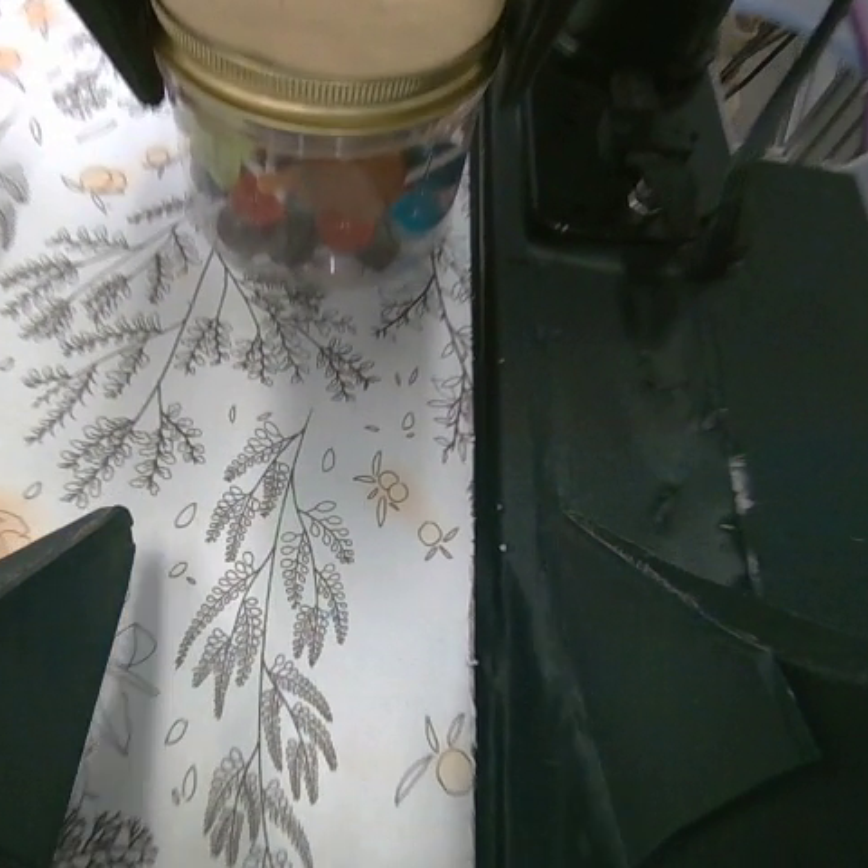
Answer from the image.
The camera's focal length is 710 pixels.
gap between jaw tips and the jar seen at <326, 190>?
About 7.8 centimeters straight-line.
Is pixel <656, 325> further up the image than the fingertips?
Yes.
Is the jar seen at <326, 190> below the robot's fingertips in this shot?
No.
